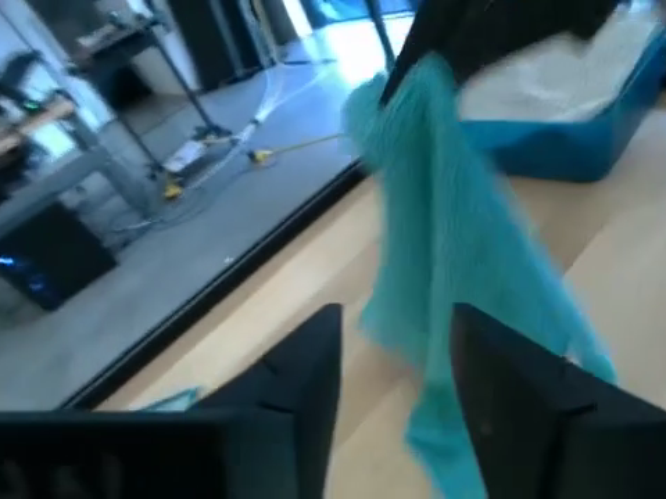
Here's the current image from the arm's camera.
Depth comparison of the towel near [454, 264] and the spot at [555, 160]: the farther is the spot at [555, 160].
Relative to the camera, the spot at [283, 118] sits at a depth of 11 feet.
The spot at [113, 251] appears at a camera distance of 9 feet.
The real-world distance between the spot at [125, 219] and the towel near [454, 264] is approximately 11 feet.
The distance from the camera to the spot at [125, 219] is 10 feet.
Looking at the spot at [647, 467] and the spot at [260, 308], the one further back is the spot at [260, 308].
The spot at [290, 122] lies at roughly 11 feet from the camera.
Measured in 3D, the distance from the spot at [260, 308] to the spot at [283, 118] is 10 feet.
